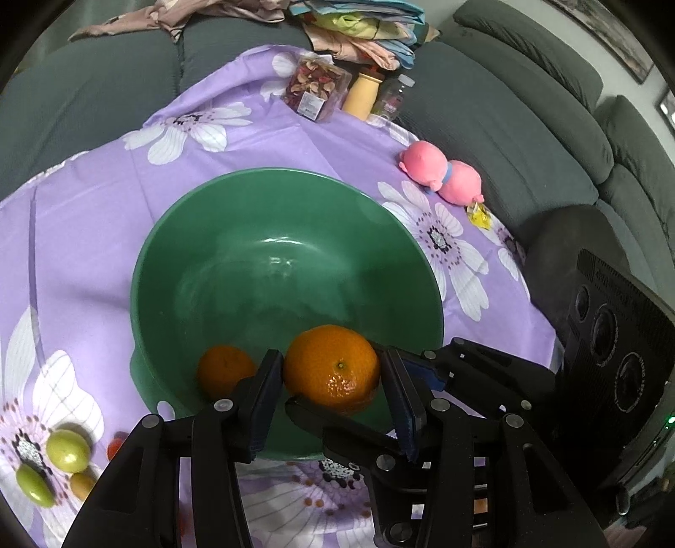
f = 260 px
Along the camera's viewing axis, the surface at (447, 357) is 13.1 centimeters out.
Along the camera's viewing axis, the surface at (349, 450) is 8.2 centimeters out.
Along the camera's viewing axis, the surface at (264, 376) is 9.5 centimeters out.
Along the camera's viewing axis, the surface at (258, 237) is 22.5 centimeters out.
